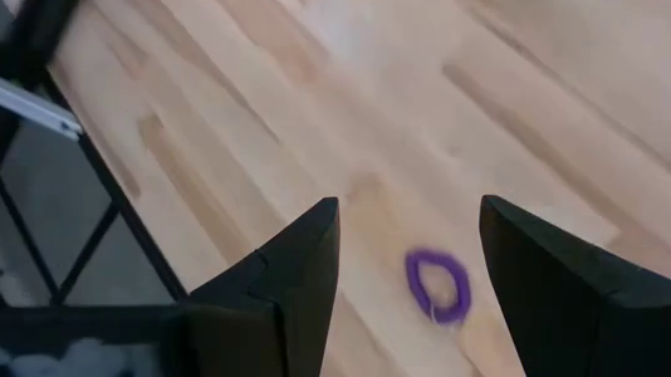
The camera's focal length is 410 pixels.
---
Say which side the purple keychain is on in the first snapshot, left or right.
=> Right.
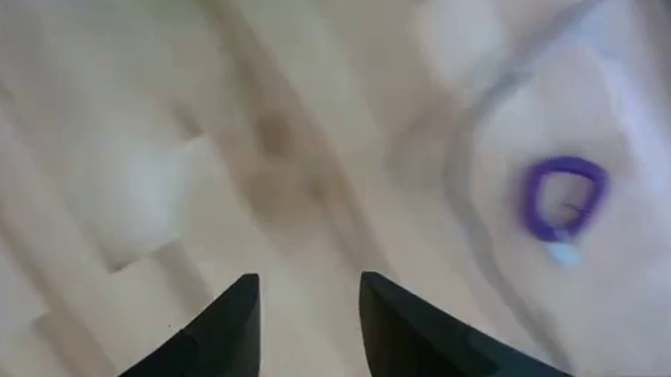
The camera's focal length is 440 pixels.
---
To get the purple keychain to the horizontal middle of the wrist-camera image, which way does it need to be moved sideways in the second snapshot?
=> Left.
